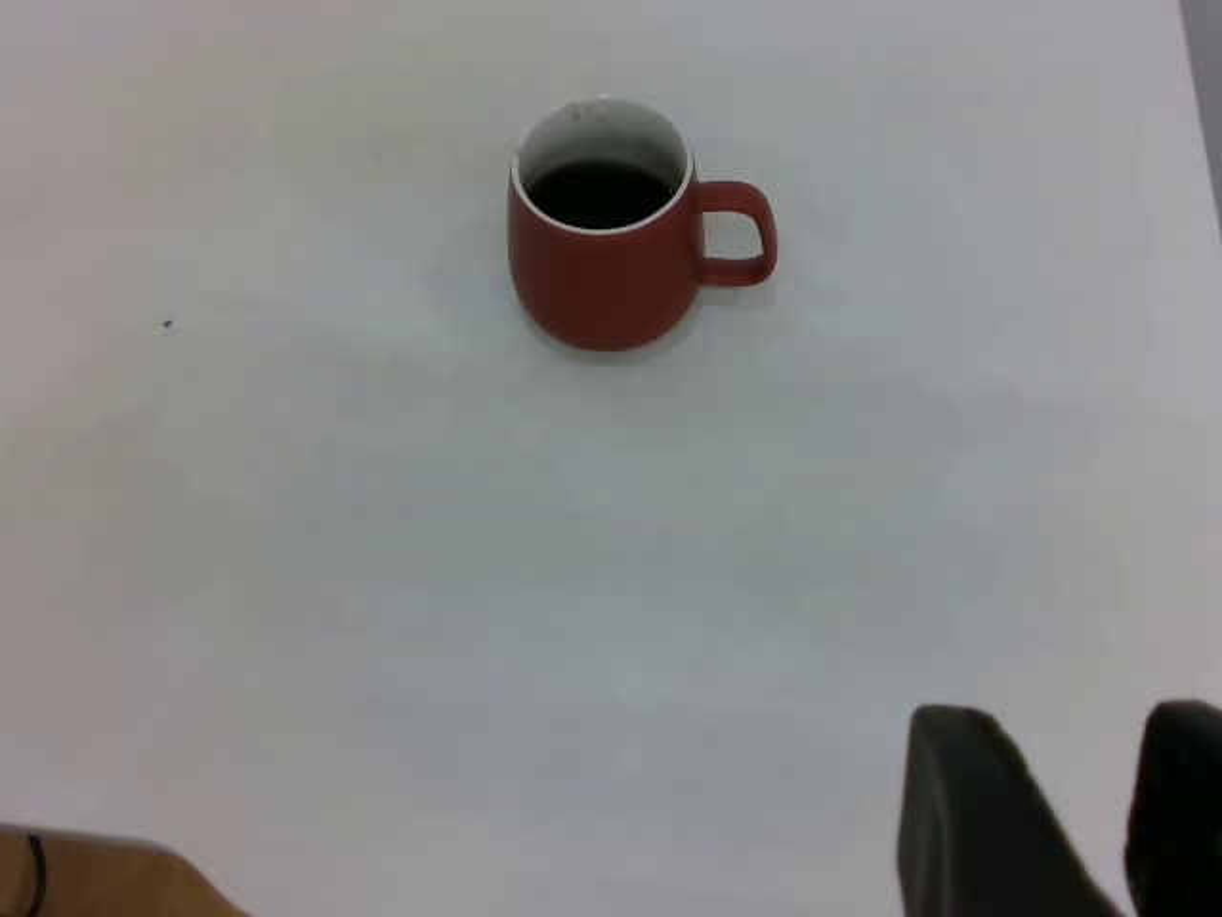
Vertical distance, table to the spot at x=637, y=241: 8.8 centimeters
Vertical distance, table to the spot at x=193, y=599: 0.0 centimeters
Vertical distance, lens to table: 47.7 centimeters
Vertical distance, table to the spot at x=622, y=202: 4.5 centimeters
